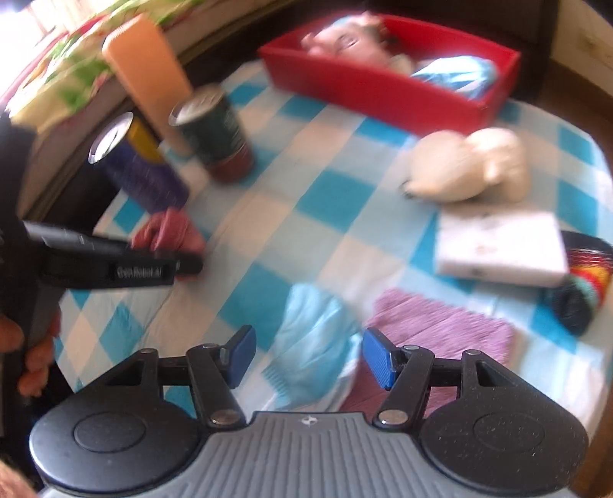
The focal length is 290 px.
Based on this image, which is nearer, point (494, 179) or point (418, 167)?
point (494, 179)

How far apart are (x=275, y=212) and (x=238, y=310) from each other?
96 millimetres

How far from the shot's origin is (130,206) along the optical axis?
316 millimetres

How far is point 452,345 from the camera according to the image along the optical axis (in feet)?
0.573

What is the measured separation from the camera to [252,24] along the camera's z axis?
40.8 cm

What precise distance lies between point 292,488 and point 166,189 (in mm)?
283

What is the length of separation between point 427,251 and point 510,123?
21.7cm

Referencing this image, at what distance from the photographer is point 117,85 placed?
0.294 meters

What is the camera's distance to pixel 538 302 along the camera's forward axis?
173mm

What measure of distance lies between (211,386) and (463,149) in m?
0.206

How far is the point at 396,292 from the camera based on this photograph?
202 mm

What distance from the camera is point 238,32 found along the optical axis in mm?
400

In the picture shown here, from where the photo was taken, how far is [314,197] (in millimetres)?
259

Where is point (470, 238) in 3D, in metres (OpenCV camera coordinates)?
(0.116, -0.020, 0.181)

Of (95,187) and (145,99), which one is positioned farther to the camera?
(95,187)

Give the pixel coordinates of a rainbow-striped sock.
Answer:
[586, 283]

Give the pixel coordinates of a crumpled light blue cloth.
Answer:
[314, 352]

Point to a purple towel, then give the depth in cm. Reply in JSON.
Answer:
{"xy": [440, 329], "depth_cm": 18.2}

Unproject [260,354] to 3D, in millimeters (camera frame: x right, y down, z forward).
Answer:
(-37, 68, 210)

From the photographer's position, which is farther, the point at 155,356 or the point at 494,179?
the point at 494,179
